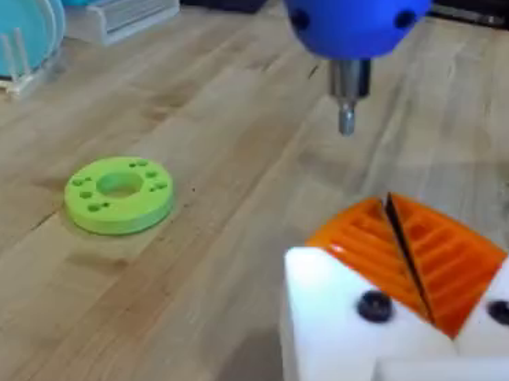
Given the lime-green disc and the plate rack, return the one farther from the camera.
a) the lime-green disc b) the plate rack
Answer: b) the plate rack
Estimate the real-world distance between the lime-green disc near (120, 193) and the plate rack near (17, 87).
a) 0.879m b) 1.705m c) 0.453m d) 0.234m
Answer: d) 0.234m
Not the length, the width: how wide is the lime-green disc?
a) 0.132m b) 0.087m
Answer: b) 0.087m
